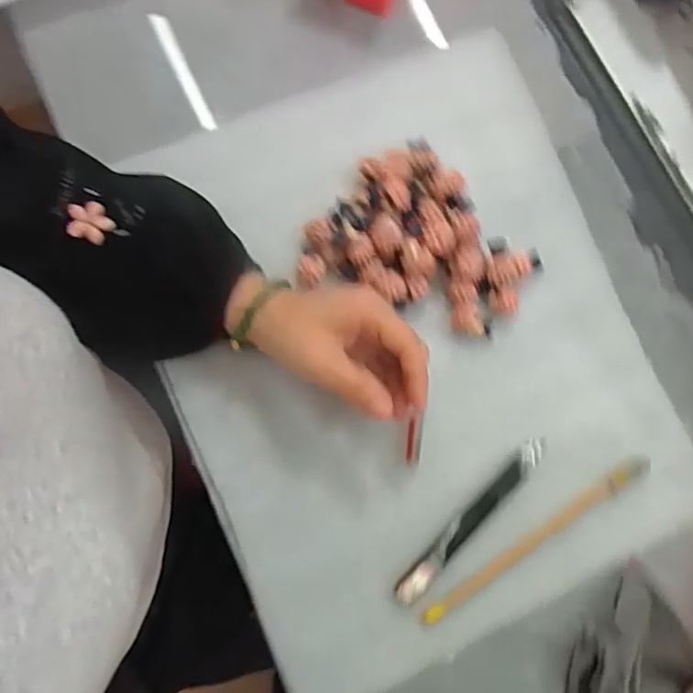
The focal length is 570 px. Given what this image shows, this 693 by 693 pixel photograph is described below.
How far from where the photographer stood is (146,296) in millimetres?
364

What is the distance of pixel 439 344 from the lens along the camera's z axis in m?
0.409

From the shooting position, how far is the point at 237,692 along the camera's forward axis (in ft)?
3.385

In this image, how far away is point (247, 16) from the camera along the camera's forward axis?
46.2 cm

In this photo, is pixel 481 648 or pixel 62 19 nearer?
pixel 481 648

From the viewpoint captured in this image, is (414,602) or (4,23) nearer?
(414,602)

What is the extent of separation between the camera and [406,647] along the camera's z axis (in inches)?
14.22

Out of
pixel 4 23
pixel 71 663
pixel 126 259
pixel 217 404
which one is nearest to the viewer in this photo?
pixel 71 663

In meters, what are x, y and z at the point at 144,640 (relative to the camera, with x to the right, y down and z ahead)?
(-0.174, 0.252, 0.493)

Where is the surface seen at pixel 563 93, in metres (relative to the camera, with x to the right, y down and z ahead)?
(0.181, -0.211, 0.480)

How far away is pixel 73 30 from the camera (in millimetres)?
459

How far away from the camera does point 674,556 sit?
0.377 m

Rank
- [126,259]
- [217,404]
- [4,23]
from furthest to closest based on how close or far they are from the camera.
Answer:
1. [4,23]
2. [217,404]
3. [126,259]

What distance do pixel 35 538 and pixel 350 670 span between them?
0.678 ft

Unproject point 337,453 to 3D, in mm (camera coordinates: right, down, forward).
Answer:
(-6, 72, 388)

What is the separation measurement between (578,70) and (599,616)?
0.421 metres

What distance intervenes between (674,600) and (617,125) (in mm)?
363

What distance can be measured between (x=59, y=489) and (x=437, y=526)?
229mm

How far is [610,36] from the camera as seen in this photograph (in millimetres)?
482

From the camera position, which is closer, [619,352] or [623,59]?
[619,352]

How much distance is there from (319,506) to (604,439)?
0.654 feet

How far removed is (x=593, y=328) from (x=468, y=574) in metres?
0.194

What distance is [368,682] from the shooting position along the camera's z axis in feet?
1.168
